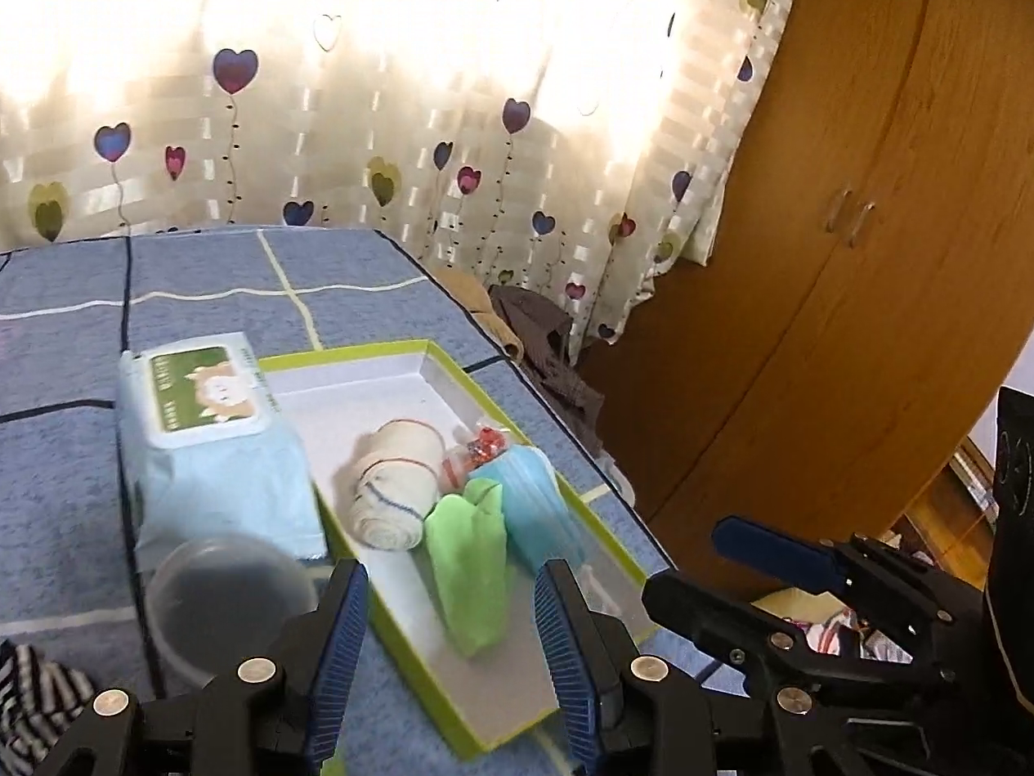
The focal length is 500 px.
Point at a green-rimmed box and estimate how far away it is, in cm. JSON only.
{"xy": [343, 393], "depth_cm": 37.6}
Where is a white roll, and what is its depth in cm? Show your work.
Position in the image: (398, 474)
Edge pixels: (355, 479), (439, 489)
Size in pixels = sqrt((439 - 355)^2 + (489 - 479)^2) = 85 px
Real size ≈ 4.7 cm
Distance = focal length * real size / size in pixels = 500 * 4.7 / 85 = 27.6 cm
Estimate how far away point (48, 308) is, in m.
0.347
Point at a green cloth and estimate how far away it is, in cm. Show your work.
Position in the image: (466, 540)
Edge pixels: (433, 571), (506, 564)
Size in pixels = sqrt((506 - 433)^2 + (571 - 564)^2) = 73 px
Real size ≈ 4.1 cm
Distance = focal length * real size / size in pixels = 500 * 4.1 / 73 = 28.1 cm
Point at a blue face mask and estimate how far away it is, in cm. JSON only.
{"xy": [543, 530], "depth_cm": 29.1}
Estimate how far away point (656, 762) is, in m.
0.054
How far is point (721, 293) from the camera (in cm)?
87.6
